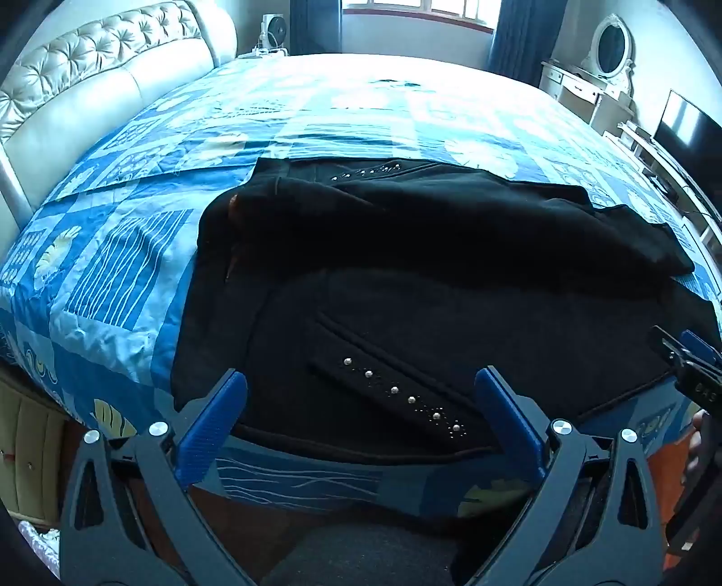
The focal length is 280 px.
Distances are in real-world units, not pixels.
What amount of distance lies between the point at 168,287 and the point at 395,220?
21.2cm

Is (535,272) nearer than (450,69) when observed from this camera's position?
Yes

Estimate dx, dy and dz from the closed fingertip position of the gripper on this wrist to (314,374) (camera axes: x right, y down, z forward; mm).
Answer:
(-29, 17, 35)

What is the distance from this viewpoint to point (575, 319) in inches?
7.80

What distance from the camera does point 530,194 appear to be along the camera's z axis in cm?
29.5

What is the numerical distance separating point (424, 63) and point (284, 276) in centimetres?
140.9

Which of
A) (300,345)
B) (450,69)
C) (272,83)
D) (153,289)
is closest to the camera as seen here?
(300,345)

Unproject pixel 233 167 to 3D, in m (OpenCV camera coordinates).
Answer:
(-0.179, -0.174, 0.332)

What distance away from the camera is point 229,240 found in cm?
22.5

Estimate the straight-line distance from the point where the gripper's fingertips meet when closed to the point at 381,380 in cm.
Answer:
4.2

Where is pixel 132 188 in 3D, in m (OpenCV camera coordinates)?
(-0.384, -0.174, 0.325)

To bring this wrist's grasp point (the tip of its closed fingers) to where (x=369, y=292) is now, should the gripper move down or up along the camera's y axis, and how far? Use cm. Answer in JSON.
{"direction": "up", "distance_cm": 3.4}

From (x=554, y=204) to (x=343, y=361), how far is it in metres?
0.276

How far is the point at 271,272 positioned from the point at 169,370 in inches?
4.52

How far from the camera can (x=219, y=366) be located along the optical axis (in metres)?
0.160

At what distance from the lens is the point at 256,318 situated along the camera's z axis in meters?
0.183

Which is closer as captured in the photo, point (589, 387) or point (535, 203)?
point (589, 387)

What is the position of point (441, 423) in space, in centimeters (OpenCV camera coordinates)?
(4.9, 8.2, 15.2)

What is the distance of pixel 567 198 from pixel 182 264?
1.526 ft

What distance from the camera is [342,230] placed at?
0.221m

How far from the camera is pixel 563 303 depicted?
0.682 feet

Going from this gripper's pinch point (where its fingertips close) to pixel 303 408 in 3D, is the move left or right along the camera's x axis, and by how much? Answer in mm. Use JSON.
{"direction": "left", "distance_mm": 35}

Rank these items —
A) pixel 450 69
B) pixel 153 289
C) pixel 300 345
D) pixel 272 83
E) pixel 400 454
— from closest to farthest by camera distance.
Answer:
1. pixel 400 454
2. pixel 300 345
3. pixel 153 289
4. pixel 272 83
5. pixel 450 69

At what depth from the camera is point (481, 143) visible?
1.317 ft

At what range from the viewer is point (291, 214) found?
0.217 metres

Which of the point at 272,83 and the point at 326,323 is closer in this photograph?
the point at 326,323

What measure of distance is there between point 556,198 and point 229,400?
1.326 feet
